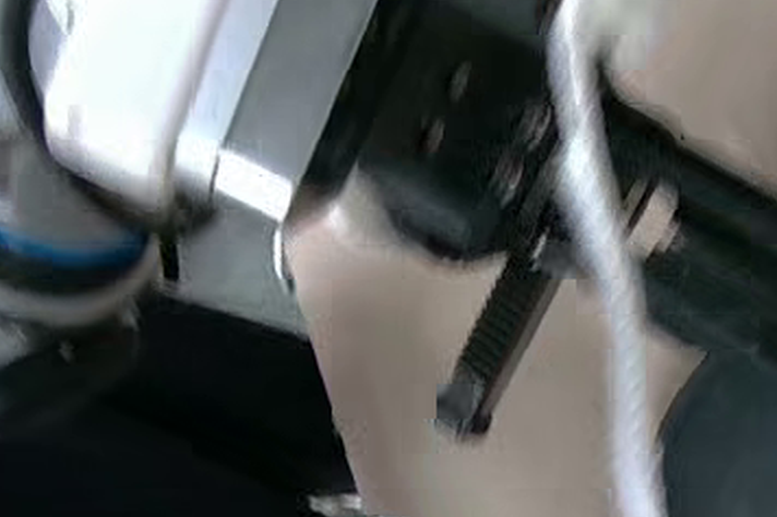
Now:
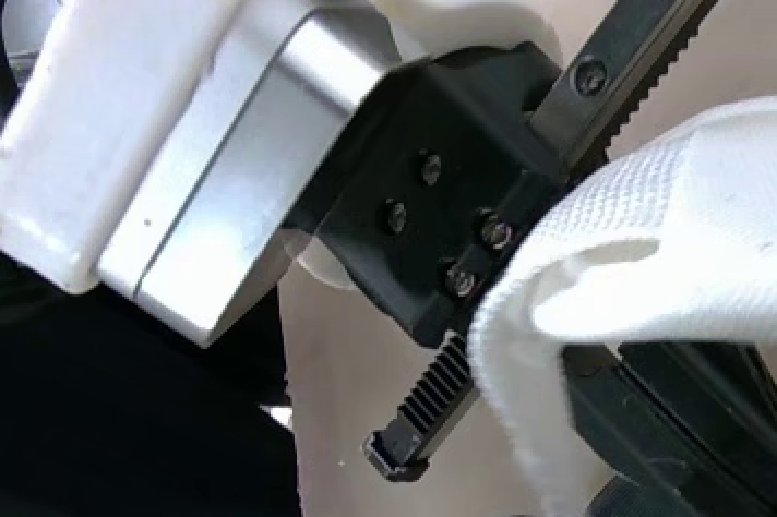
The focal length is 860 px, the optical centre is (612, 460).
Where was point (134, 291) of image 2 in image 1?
[209, 188]
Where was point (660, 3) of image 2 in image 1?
out of view
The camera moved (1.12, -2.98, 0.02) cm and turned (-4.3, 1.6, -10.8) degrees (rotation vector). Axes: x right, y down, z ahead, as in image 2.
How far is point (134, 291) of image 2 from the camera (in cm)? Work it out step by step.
Match in image 1: (209, 188)
Lens distortion: small
Corrected for the turn = (209, 188) rotated by (4.3, -1.6, 10.8) degrees = (234, 34)
Shift in y = 34 - 291 = -257 px
Pixels from centre = 34 - 460 = -426 px
Depth = (focal length × move down - pixels from centre × move ahead) / shift = (860 × (-2.98) - (-426) × 0.02) / (-257) = (-2562.8 - (-8.52)) / (-257) = -2554.28 / (-257) = 9.9 cm
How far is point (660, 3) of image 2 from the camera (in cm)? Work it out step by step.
Match in image 1: out of view, so can't triangulate
Depth by eye ≈ 13.1 cm
